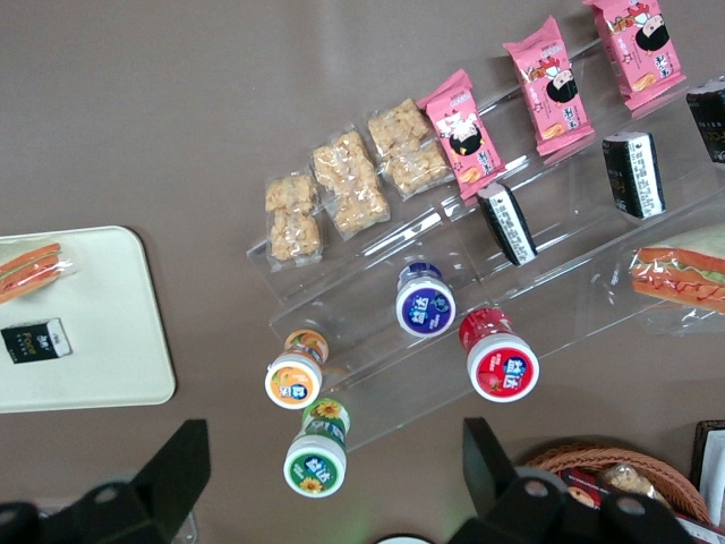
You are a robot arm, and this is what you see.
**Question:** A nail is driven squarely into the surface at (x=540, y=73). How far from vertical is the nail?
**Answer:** approx. 6 degrees

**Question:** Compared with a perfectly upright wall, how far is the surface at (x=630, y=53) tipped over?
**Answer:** approx. 85 degrees

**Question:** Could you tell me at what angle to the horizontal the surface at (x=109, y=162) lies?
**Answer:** approx. 0 degrees

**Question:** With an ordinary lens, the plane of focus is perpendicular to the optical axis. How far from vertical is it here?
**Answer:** approx. 74 degrees

